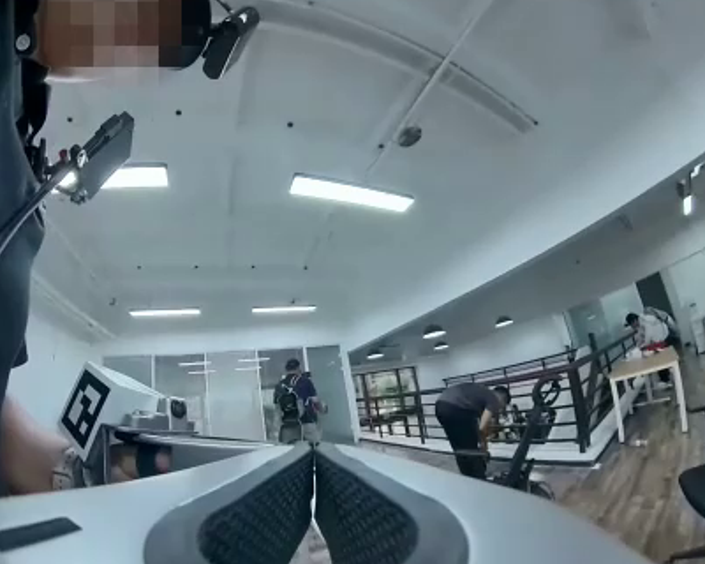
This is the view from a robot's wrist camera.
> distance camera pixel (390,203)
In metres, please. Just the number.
2.493
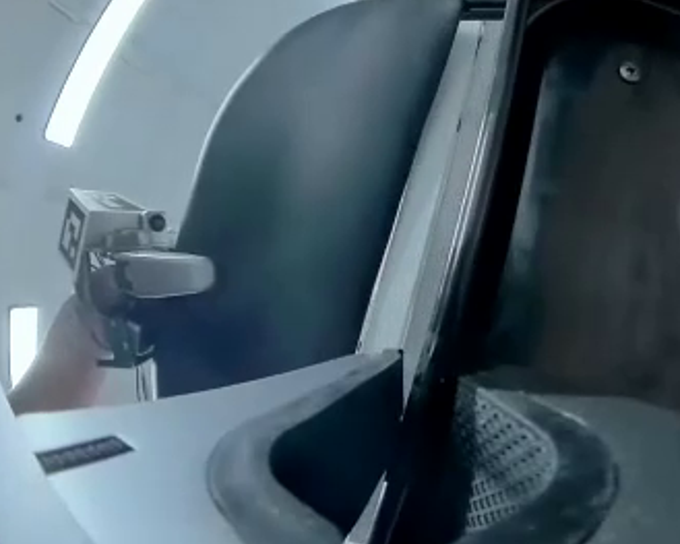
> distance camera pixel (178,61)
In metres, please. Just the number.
2.581
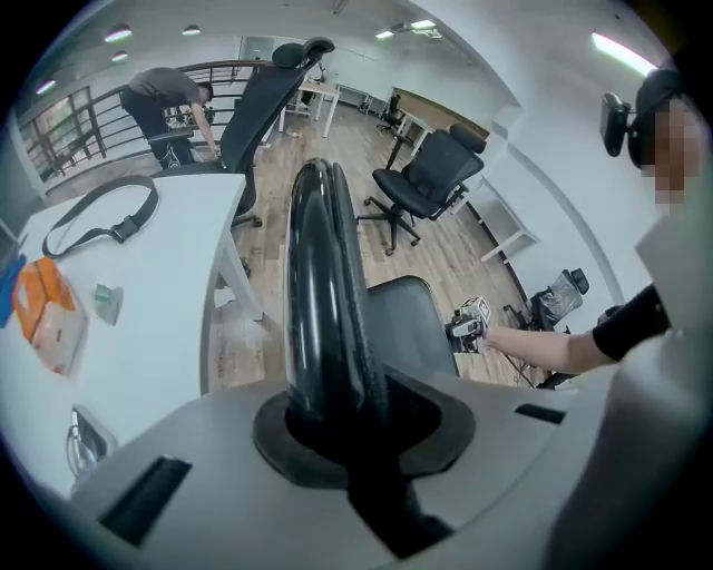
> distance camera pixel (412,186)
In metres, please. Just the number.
1.305
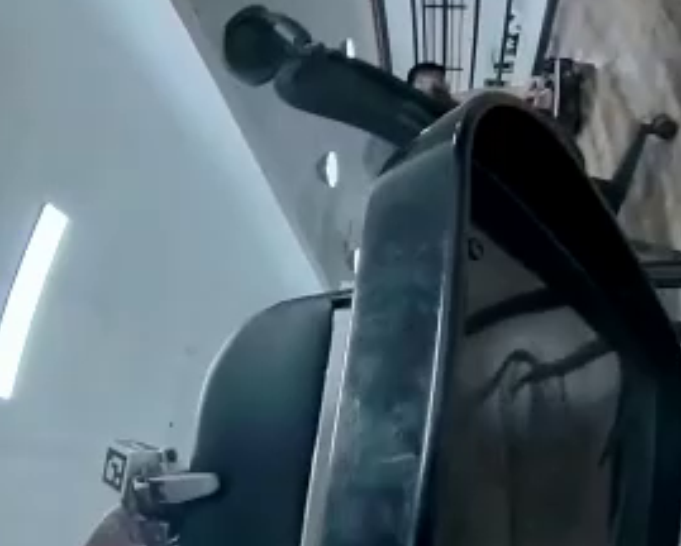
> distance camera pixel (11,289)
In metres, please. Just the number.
1.764
